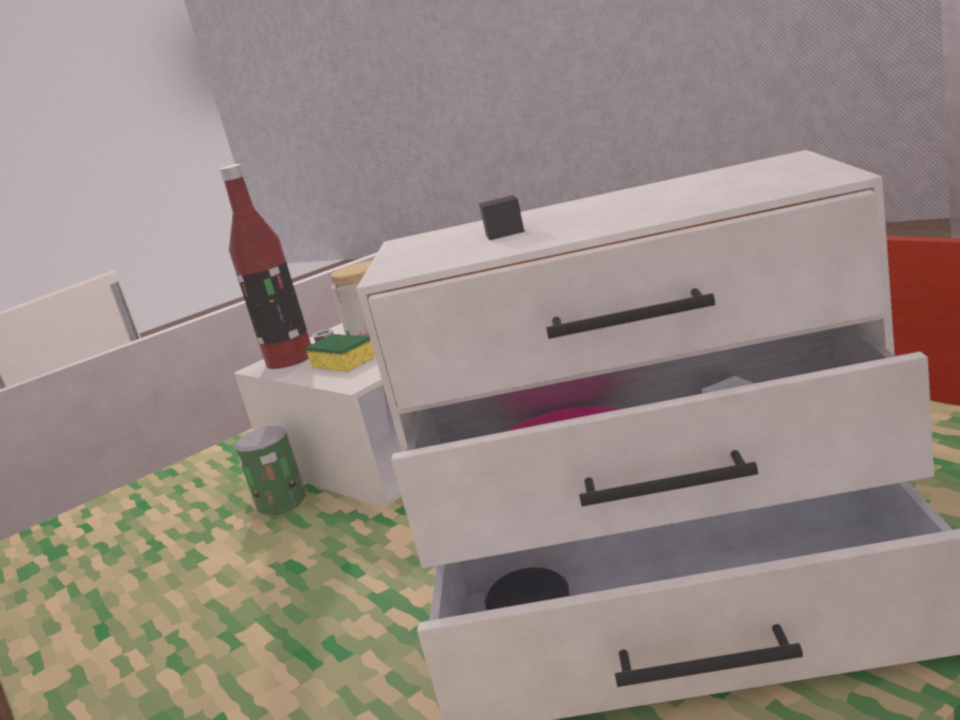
Q: I want to know how far the block near <501, 217> is from the camera. Answer in m. Reply in plain English.
A: 0.86 meters from the camera.
Q: What depth does the camera see the bottle near <264, 279> at? Answer in m. Reply in plain English.
A: Roughly 1.27 meters.
Q: what is distance of pixel <652, 385> to the camera
Answer in m. Reply in plain English.
A: 0.94 meters or so.
Q: Between the sponge near <340, 352> and the block near <501, 217>, how far is it? Answer in m. Reply in plain English.
A: roughly 0.44 meters
Q: Need depth of pixel <237, 603> from the camera. Answer in m. Reply in plain English.
A: The camera is 1.05 meters from pixel <237, 603>.
Q: Who is nearer to the camera, the sponge near <340, 352> or pixel <586, 39>? Reply in plain English.
A: The sponge near <340, 352> is in front.
